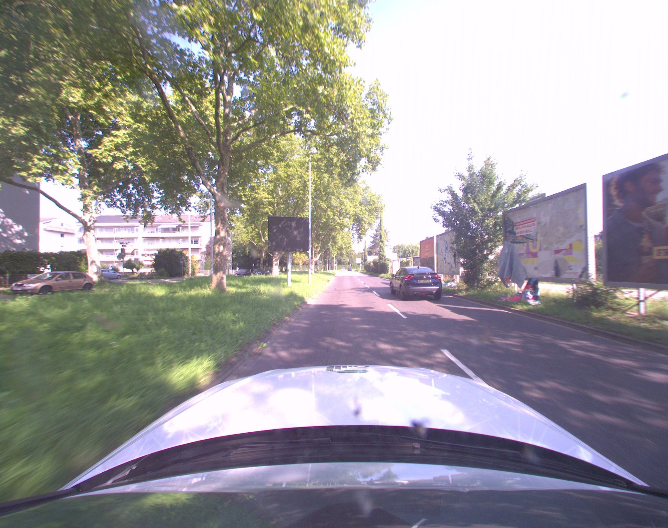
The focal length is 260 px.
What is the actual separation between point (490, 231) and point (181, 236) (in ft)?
225

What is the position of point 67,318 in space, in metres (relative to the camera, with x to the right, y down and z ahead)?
(-5.51, 1.13, 5.65)

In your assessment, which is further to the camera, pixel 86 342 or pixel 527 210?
pixel 527 210

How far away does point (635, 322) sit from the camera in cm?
512

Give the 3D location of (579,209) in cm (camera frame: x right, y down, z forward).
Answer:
(690, -151, 708)

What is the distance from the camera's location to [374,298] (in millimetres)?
12302

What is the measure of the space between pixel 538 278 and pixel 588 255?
199 centimetres

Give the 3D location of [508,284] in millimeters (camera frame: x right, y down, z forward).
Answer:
(7050, 806, 10261)

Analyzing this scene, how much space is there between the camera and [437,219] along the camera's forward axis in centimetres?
1400

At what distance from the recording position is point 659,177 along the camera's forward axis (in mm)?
5170

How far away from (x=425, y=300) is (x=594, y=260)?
5.36 m

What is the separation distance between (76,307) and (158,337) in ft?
13.5

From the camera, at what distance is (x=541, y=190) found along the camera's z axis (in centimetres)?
979

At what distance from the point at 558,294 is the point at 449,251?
8.81m

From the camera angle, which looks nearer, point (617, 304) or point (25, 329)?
point (25, 329)

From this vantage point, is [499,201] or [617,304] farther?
[499,201]

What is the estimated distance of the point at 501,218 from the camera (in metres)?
10.8

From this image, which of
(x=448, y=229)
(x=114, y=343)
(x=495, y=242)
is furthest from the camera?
(x=448, y=229)

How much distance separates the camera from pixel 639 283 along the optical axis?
5.52 meters

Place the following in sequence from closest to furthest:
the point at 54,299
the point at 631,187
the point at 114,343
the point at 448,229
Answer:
the point at 114,343, the point at 631,187, the point at 54,299, the point at 448,229

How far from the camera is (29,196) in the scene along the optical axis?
26.5 meters

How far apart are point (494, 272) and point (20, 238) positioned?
3928 centimetres

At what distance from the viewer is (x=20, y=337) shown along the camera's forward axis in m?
4.30
